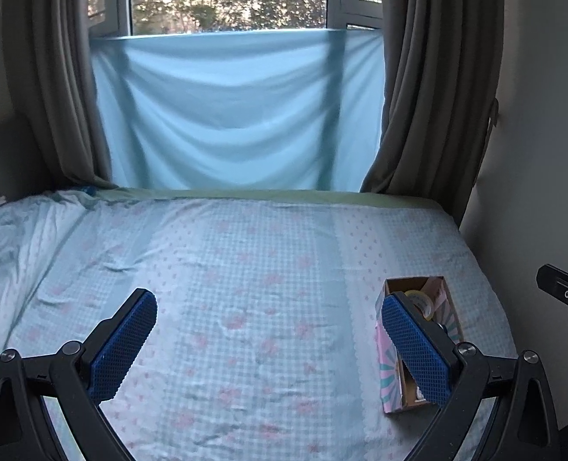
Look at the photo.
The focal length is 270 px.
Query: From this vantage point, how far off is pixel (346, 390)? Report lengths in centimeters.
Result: 49.2
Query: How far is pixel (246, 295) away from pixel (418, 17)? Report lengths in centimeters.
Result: 99.3
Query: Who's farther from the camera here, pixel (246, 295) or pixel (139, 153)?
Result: pixel (139, 153)
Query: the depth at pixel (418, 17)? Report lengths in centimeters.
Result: 56.1
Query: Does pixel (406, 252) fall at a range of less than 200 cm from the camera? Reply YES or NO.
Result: YES.
